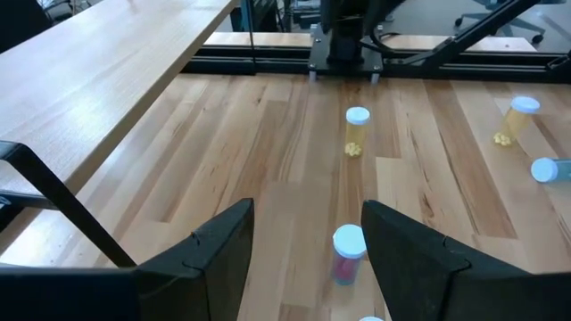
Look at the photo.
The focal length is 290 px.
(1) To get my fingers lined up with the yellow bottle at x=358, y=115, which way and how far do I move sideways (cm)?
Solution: Right by 6.9cm
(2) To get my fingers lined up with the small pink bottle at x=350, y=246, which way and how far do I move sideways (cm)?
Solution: Right by 3.7cm
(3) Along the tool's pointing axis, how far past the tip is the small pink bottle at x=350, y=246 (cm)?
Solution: ~8.7cm
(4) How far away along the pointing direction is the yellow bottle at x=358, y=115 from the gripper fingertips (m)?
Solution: ~0.232m
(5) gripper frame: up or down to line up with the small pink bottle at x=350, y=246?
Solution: Down
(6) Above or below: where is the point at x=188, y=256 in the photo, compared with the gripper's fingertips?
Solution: Below
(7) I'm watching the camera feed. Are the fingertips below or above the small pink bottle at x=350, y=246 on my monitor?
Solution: Above
